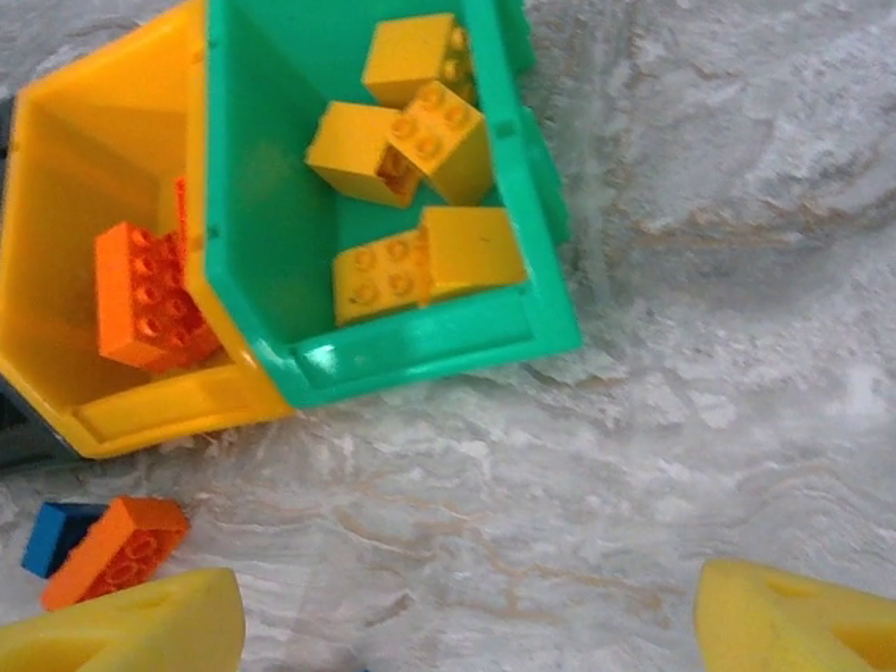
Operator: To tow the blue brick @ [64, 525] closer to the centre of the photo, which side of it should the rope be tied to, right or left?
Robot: right
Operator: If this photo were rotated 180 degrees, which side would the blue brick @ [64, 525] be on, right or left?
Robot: right
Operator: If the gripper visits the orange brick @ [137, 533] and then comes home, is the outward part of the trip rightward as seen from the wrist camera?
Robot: no
